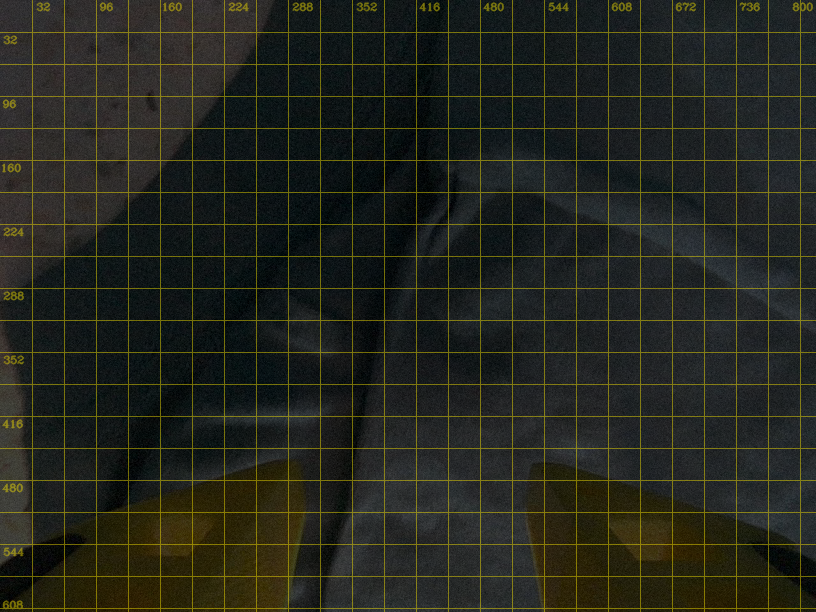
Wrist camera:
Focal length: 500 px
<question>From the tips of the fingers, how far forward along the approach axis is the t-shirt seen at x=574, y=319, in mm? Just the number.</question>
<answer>40</answer>
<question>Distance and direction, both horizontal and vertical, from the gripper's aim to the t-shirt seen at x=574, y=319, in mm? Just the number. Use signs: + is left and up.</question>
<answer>[-39, 14]</answer>
